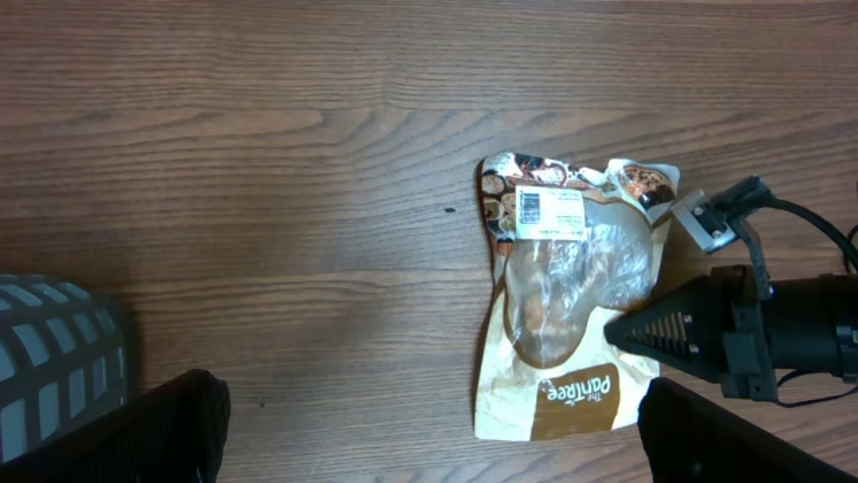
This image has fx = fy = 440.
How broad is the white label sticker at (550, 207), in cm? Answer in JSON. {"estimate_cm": 5.3}
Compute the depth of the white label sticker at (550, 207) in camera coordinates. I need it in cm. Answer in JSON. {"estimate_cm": 33.0}
